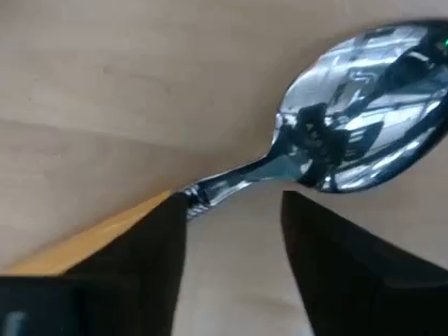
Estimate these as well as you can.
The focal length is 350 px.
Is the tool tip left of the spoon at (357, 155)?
Yes.
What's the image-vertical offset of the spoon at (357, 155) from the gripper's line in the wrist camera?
1.9 centimetres up.
